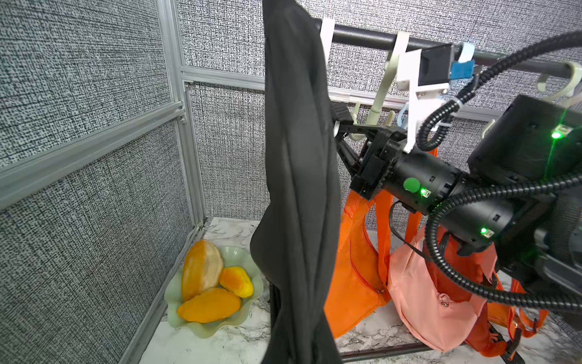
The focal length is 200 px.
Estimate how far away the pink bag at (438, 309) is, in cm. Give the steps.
Actual span ≈ 22.8 cm
Edge pixels: (388, 275), (470, 331)
Span in pixels = √((470 − 388)² + (331 − 275)²) = 99 px
Depth = focal length × actual span / span in pixels = 200 × 22.8 / 99 = 46.1 cm
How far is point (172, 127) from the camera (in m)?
0.591
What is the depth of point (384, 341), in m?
0.493
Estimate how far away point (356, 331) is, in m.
0.504
